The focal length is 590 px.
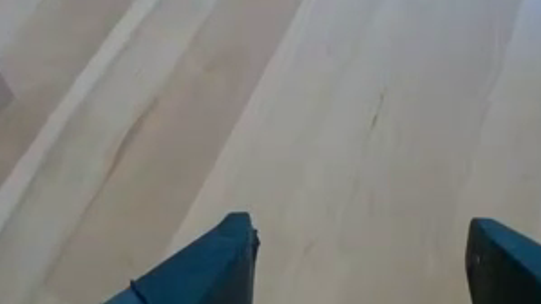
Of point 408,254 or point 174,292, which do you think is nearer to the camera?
point 174,292

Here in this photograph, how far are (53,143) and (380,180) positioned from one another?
187 millimetres

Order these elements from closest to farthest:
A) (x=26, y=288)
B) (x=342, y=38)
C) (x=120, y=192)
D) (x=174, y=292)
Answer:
(x=174, y=292), (x=26, y=288), (x=120, y=192), (x=342, y=38)

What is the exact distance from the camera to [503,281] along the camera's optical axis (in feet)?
0.283

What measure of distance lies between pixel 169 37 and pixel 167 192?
0.102 meters

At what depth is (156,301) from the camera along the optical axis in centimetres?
7.2

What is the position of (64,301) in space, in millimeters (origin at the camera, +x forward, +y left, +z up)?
(300, 102, -75)

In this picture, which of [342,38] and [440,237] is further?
[342,38]

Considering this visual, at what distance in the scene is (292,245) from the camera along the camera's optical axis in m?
0.324

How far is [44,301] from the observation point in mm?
299

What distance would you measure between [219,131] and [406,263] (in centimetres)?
13.1

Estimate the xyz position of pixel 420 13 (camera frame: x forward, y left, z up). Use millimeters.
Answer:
(399, -104, 96)

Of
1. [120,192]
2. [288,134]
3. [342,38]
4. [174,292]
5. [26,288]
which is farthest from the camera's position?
[342,38]

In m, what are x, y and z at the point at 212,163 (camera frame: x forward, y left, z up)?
(0.338, 0.032, -0.007)

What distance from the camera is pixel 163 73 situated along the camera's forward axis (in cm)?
35.7

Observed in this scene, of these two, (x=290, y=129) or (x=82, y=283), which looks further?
(x=290, y=129)

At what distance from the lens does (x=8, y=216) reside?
314mm

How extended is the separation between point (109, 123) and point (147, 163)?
0.033 m

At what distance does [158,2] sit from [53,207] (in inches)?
5.69

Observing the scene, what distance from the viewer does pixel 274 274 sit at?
1.038 ft

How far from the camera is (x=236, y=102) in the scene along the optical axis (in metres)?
0.356

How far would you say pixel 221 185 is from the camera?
333 mm

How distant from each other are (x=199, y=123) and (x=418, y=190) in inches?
5.33
